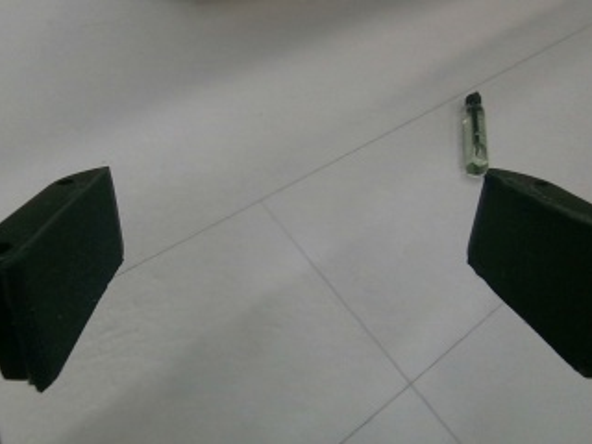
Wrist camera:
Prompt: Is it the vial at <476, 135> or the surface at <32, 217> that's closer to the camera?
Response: The surface at <32, 217>.

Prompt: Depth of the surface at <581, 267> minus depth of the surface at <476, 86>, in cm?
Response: -16.5 cm.

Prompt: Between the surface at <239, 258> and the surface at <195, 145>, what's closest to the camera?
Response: The surface at <239, 258>.

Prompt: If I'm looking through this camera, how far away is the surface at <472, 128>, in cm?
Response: 20.9 cm.

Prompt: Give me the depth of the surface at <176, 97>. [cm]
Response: 20.7 cm.

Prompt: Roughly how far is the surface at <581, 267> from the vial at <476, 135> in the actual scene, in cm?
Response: 14.9 cm.

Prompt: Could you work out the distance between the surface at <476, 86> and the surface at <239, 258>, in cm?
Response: 17.5 cm.

